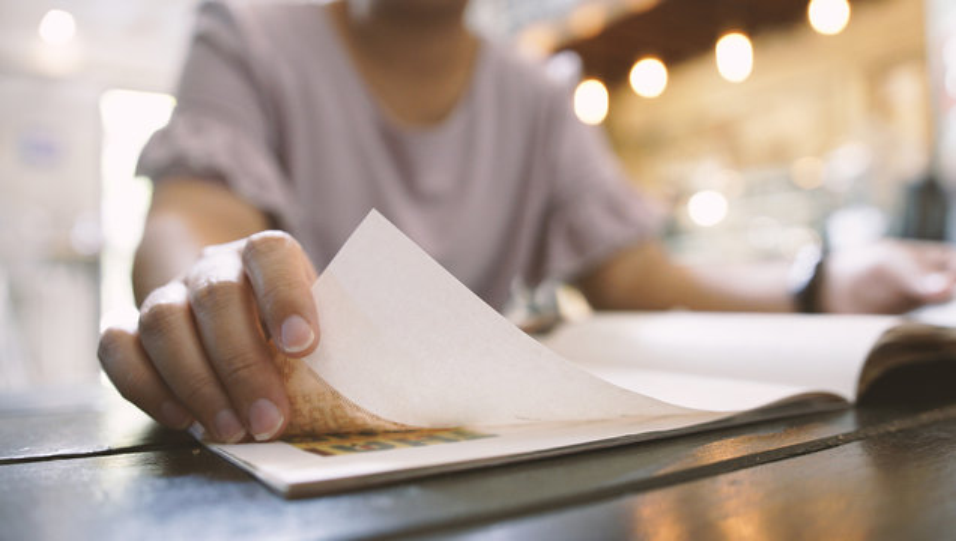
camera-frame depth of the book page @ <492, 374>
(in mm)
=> 363 mm
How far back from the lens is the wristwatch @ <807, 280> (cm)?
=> 70.1 cm
